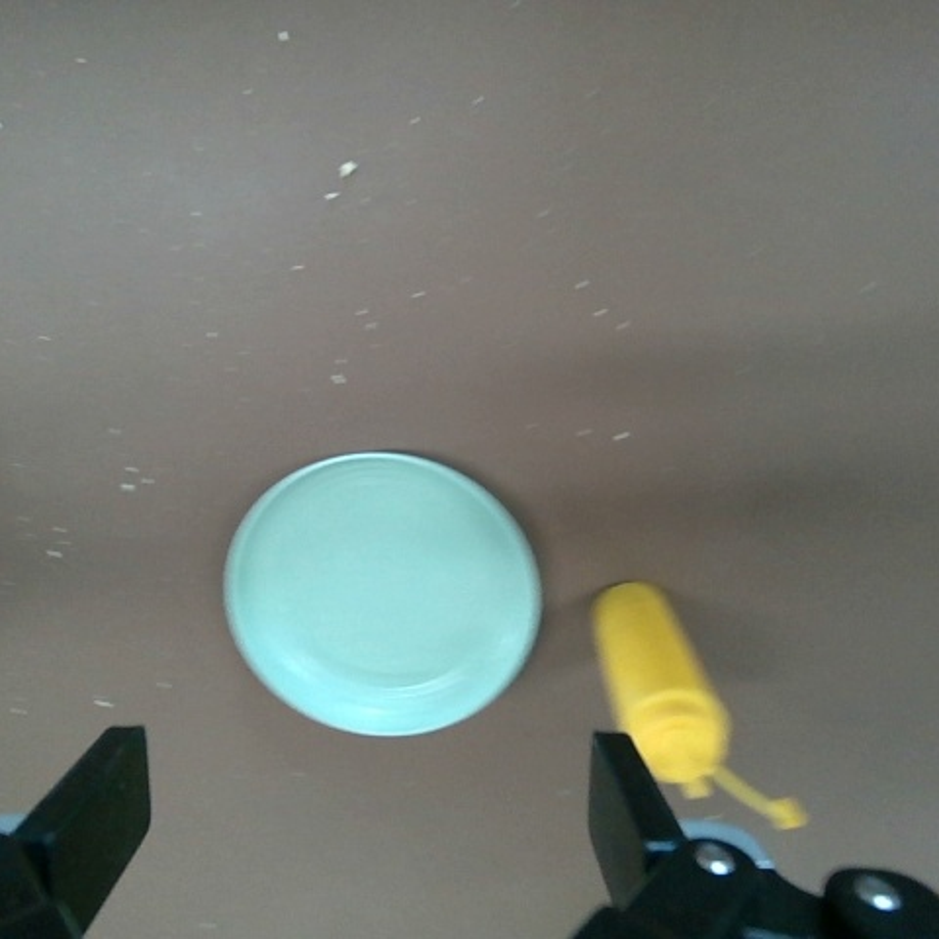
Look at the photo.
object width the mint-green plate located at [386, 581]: 0.201 m.
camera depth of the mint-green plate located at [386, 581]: 0.502 m.
